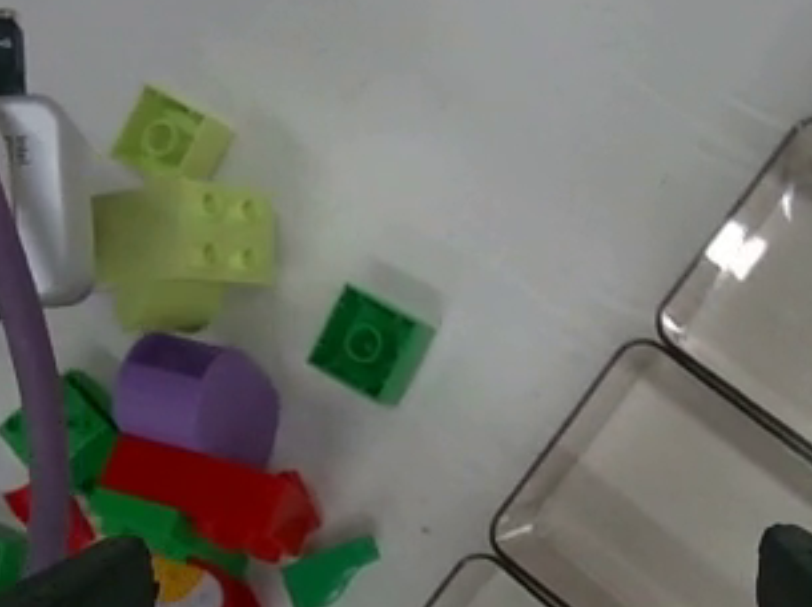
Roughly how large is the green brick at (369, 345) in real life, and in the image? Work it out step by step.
Real size: about 3.5 cm
Edges: (328, 325), (416, 369)
Apparent size = sqrt((416 - 328)^2 + (369 - 325)^2) = 98 px
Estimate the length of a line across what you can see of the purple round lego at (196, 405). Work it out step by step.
Real size: about 3.5 cm
Edges: (185, 449), (212, 346)
Apparent size = sqrt((212 - 185)^2 + (449 - 346)^2) = 106 px
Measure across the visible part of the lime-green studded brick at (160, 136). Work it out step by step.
Real size: about 3.7 cm
Edges: (127, 118), (217, 166)
Apparent size = sqrt((217 - 127)^2 + (166 - 118)^2) = 102 px
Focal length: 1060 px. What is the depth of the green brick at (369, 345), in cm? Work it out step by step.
Depth = focal length * real size / apparent size = 1060 * 3.5 / 98 = 37.9 cm
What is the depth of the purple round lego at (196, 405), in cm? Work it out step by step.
Depth = focal length * real size / apparent size = 1060 * 3.5 / 106 = 35.0 cm
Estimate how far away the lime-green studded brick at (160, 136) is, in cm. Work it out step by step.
Depth = focal length * real size / apparent size = 1060 * 3.7 / 102 = 38.5 cm
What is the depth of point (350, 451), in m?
0.39
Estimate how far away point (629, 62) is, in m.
0.36
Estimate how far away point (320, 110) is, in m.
0.39
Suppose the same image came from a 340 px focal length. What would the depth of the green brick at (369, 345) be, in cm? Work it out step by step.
Depth = focal length * real size / apparent size = 340 * 3.5 / 98 = 12.1 cm
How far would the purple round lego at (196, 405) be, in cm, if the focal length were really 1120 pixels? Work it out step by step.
Depth = focal length * real size / apparent size = 1120 * 3.5 / 106 = 37.0 cm
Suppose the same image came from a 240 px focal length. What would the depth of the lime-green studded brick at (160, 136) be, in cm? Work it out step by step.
Depth = focal length * real size / apparent size = 240 * 3.7 / 102 = 8.7 cm
